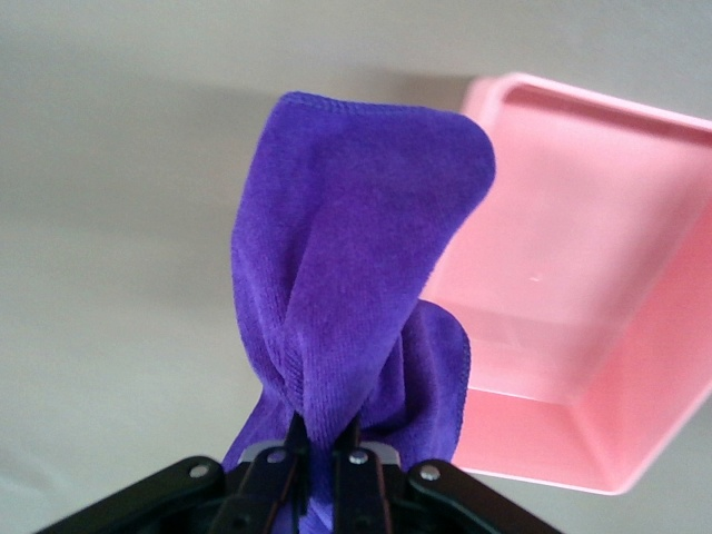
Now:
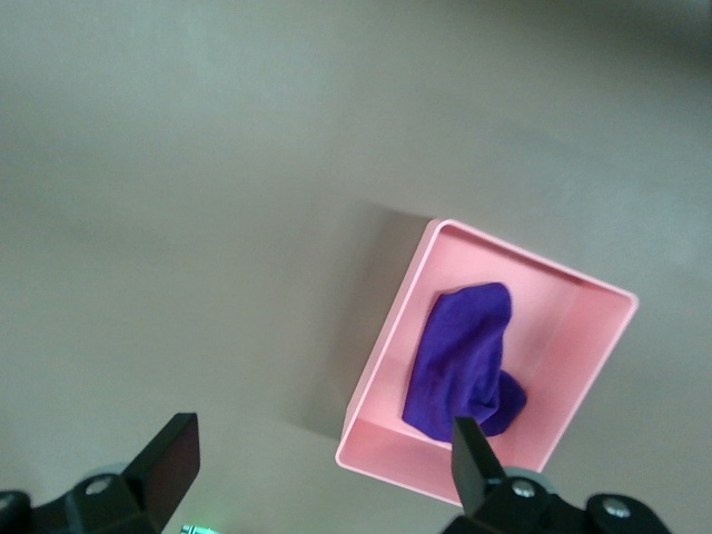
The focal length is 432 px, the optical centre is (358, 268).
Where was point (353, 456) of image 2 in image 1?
hidden
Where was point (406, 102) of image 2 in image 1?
out of view
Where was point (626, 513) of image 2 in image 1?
on the gripper
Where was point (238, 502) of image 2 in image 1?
hidden
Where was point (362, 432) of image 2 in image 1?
hidden
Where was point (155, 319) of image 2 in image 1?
[101, 291]
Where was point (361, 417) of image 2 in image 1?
hidden
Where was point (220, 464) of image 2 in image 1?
hidden
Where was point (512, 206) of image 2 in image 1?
[619, 27]
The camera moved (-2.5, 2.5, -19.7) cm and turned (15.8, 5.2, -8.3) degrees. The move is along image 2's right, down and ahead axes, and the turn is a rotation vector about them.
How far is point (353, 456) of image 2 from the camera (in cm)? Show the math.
In image 1: hidden, so can't triangulate
Depth by eye ≈ 53.3 cm
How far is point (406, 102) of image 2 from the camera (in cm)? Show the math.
In image 1: out of view, so can't triangulate
Depth by eye ≈ 51.4 cm
